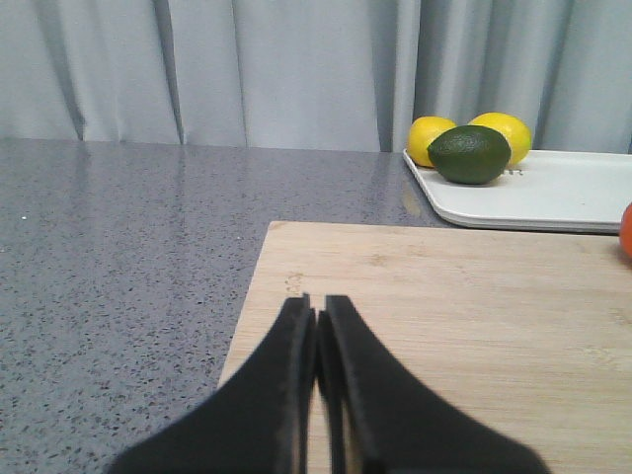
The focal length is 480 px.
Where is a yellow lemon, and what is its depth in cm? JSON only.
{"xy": [427, 128], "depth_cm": 58.5}
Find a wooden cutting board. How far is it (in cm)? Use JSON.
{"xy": [510, 321], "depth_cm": 26.5}
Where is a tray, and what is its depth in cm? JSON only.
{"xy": [560, 192], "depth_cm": 53.3}
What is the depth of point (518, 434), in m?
0.190
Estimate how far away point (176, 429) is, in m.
0.064
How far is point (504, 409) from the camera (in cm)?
20.3
